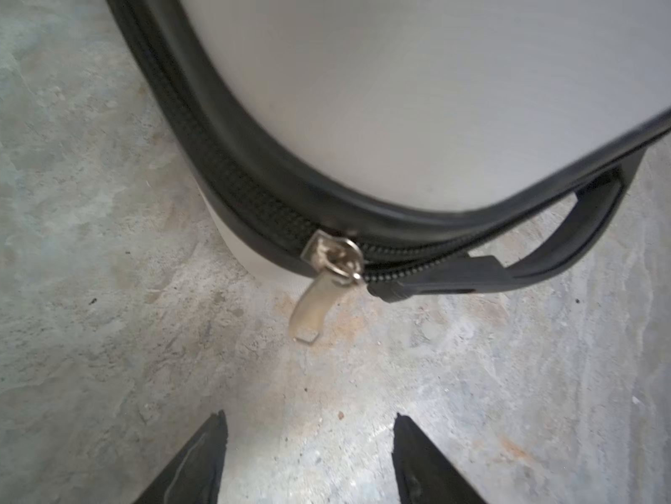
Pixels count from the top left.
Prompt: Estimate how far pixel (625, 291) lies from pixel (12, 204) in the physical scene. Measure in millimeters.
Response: 451 mm

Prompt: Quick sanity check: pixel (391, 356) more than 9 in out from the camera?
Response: Nope

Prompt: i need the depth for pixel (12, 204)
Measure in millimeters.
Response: 133 mm

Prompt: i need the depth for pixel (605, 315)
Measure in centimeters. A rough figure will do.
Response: 26 cm

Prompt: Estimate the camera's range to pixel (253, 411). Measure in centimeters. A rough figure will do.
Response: 14 cm

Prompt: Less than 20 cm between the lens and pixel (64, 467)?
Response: Yep

